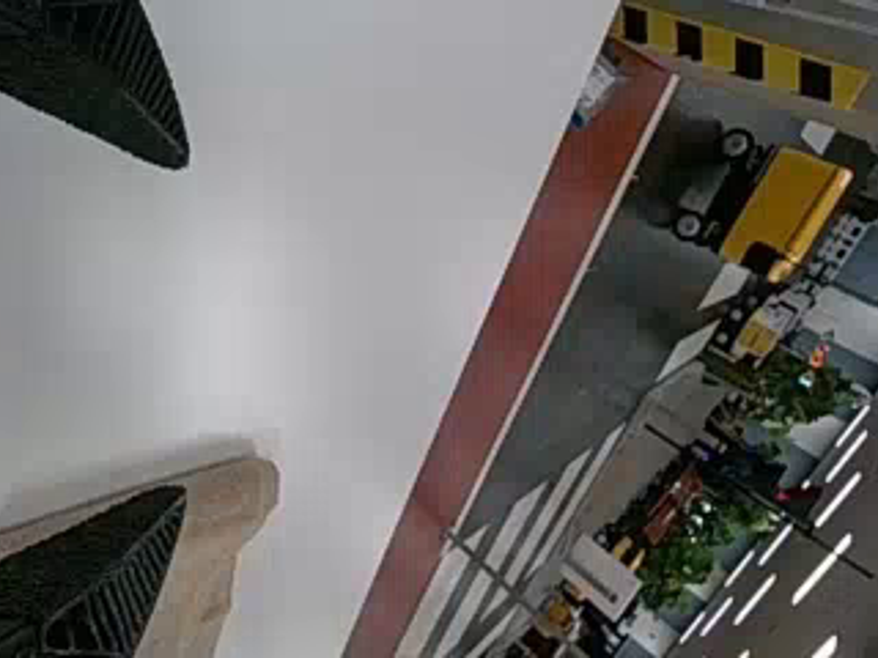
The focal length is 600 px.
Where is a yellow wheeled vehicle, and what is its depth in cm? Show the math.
Pixel: (755, 204)
Opposite edges: (731, 262), (786, 148)
Size in the image = √((786 - 731)² + (262 - 148)²) = 127 px
Physical size ≈ 70.4 cm
Depth = focal length × physical size / size in the image = 600 × 70.4 / 127 = 332.6 cm
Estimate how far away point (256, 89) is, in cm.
26.6
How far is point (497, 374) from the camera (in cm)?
294.8
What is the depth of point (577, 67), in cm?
44.9
